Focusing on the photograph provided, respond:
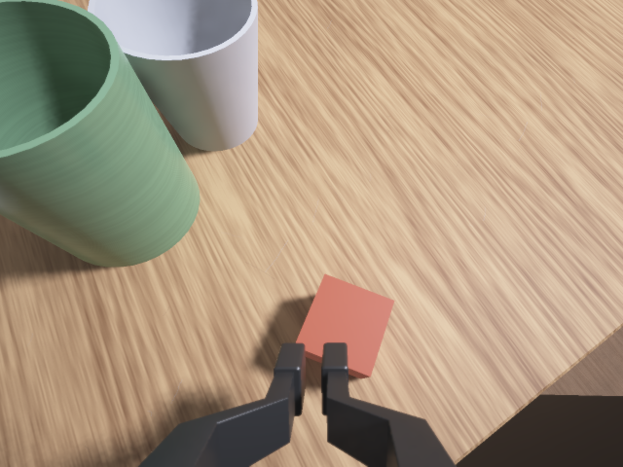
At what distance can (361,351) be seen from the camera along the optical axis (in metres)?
0.159

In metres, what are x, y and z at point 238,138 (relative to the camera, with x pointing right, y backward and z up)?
(-0.049, -0.248, 0.066)

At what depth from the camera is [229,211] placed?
9.16 inches

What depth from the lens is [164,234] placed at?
0.209 m

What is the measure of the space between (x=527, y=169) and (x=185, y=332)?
10.11 inches

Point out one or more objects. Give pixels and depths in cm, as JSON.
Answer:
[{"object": "cup", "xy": [199, 81], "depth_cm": 18.6}, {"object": "block", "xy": [347, 323], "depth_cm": 16.5}, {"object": "mug", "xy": [73, 171], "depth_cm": 14.3}]

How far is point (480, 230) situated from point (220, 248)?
0.560ft

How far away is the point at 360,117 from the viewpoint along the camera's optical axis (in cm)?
26.5

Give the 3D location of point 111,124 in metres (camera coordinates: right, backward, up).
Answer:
(-0.076, -0.143, 0.042)

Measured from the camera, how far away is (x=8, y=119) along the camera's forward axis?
19.1 cm

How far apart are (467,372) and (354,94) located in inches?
8.48

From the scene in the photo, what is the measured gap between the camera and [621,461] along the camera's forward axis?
1.539ft

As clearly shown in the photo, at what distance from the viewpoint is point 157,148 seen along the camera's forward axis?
0.175 meters

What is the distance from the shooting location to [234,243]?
0.732 feet

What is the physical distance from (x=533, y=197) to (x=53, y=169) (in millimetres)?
272

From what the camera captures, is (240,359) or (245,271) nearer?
(240,359)
